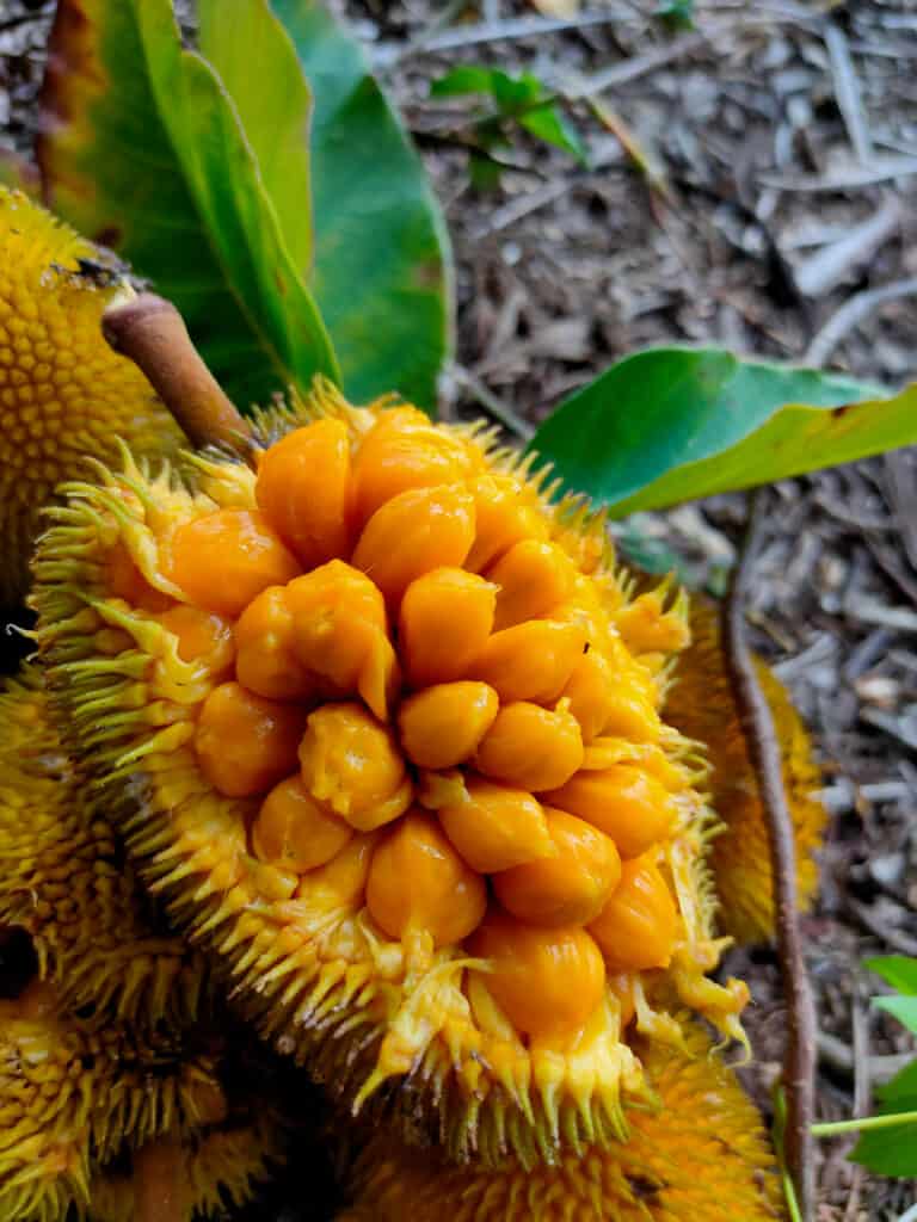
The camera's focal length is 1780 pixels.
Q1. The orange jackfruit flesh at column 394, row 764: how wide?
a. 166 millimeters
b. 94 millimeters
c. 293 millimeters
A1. b.

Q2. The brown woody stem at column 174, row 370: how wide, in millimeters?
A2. 10 millimeters

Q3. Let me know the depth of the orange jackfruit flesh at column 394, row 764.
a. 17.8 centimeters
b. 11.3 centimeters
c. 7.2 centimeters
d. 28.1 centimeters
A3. d.

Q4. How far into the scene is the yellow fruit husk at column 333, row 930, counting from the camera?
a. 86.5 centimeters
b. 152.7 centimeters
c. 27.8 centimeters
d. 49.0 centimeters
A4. c.

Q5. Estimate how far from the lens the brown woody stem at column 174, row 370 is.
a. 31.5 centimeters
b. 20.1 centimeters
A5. a.

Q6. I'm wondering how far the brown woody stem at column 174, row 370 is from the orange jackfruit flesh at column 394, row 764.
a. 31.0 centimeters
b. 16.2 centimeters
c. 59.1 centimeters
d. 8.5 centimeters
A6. d.

